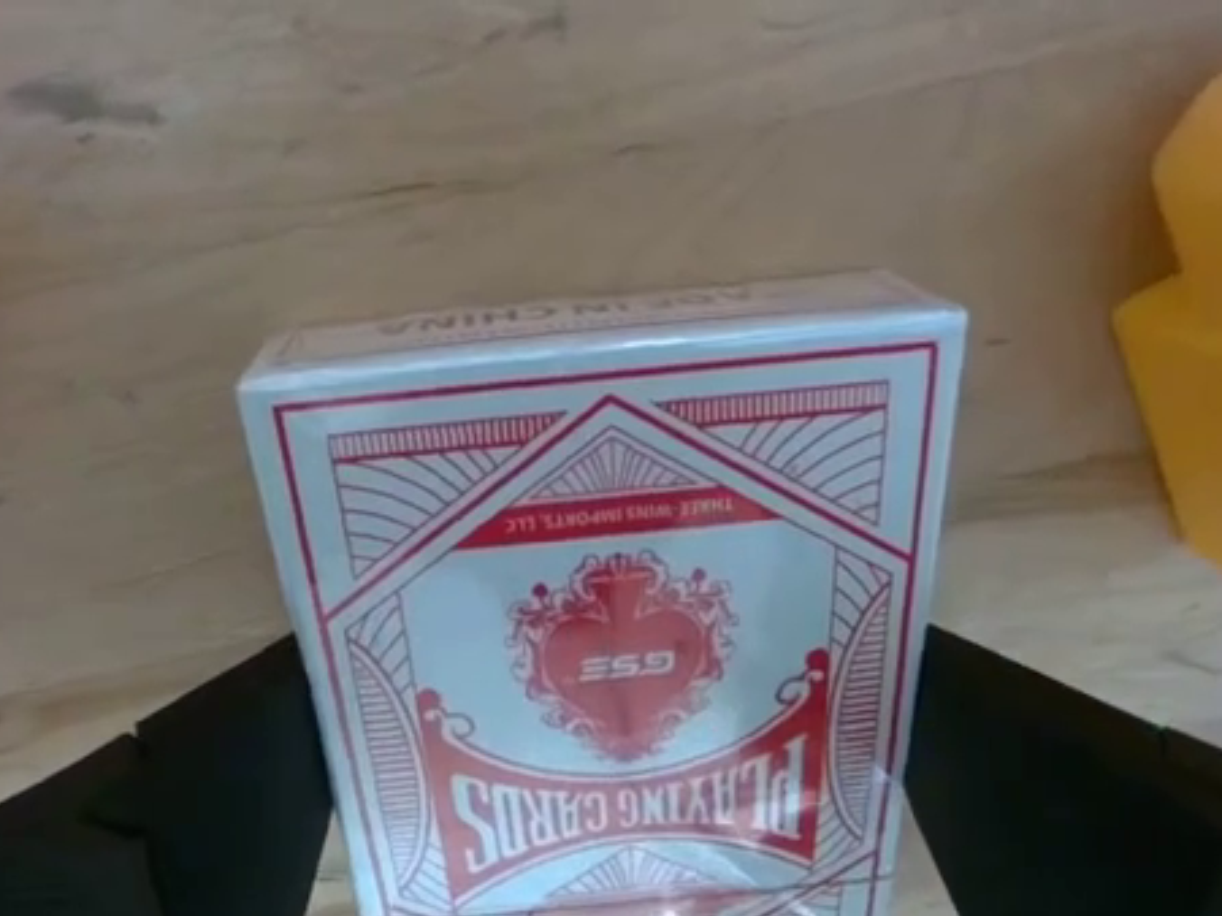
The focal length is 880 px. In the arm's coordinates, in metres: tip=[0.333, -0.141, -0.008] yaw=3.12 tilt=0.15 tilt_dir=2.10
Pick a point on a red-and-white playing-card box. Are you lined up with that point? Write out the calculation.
Red-and-white playing-card box: at (602, 651)
Spot straight below the gripper: (611, 649)
Offset right in the picture ≈ -0.003 m
Offset up in the picture ≈ 0.013 m
Picture right, in the arm's axes = (cos(yaw), sin(yaw)) = (cos(3.12), sin(3.12)) = (-1.000, 0.022)
Picture up, in the arm's axes = (-sin(yaw), cos(yaw)) = (-0.022, -1.000)
Move = offset right · picture right + offset up · picture up = -0.003 · (-1.000, 0.022) + 0.013 · (-0.022, -1.000) = (0.003, -0.013) m
Target = tip + move = (0.333, -0.141) + (0.003, -0.013) = (0.336, -0.154) m
Length of the move = √(0.003² + (-0.013)²) = 0.013 m
Lined up (within 0.02 m)? 0.013 < 0.02, so yes
